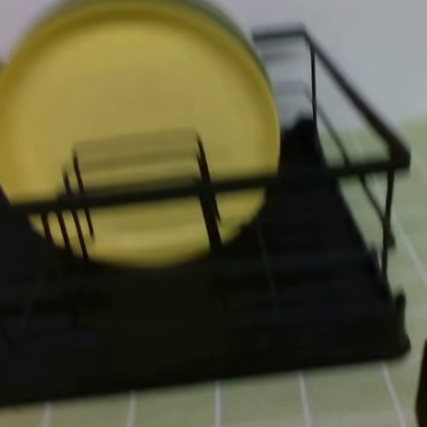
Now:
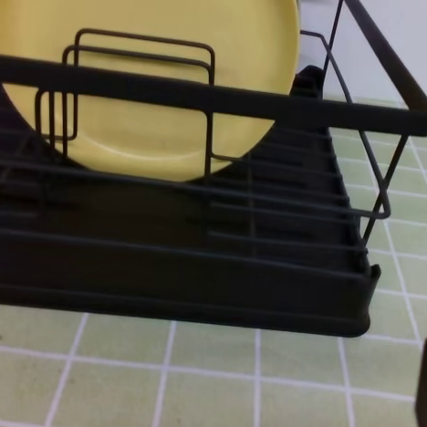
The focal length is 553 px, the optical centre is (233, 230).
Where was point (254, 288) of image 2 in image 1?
[285, 336]
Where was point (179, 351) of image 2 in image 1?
[227, 414]
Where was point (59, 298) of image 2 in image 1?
[107, 389]
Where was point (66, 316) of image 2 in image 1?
[116, 404]
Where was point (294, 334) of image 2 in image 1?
[336, 371]
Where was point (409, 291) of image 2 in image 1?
out of view
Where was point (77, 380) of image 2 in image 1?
out of view
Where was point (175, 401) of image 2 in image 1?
out of view
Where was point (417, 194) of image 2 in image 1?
out of view
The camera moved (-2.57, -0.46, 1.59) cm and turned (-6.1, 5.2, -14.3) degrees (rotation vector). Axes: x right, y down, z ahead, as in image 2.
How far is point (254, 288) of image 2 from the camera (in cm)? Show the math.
In image 1: (285, 336)
Lens distortion: small
With the camera's turn undone = (285, 336) rotated by (6.1, -5.2, 14.3) degrees = (215, 279)
Parallax in x = 215 − 254 = -39 px
Pixels from centre = 215 − 233 = -18 px
Depth = (focal length × move right − pixels from centre × move ahead) / parallax = (553 × (-2.57) − (-18) × 1.59) / (-39) = (-1421.21 − (-28.62)) / (-39) = -1392.59 / (-39) = 35.7 cm
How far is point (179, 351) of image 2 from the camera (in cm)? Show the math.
In image 1: (227, 414)
Lens distortion: small
With the camera's turn undone = (227, 414) rotated by (6.1, -5.2, 14.3) degrees = (141, 339)
Parallax in x = 141 − 179 = -38 px
Pixels from centre = 141 − 233 = -92 px
Depth = (focal length × move right − pixels from centre × move ahead) / parallax = (553 × (-2.57) − (-92) × 1.59) / (-38) = (-1421.21 − (-146.28)) / (-38) = -1274.93 / (-38) = 33.6 cm
